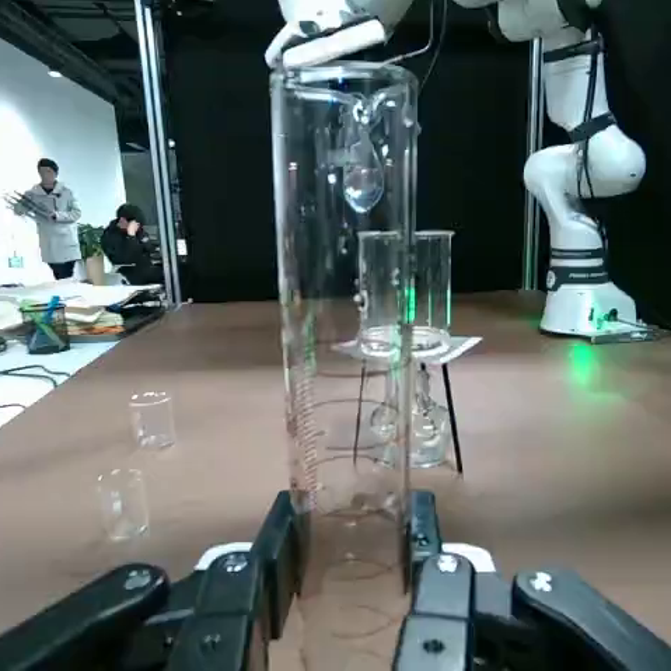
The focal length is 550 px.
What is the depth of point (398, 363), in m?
0.121
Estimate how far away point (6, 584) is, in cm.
41.2
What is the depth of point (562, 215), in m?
1.131
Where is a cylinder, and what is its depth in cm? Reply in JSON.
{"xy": [345, 118], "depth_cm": 10.5}
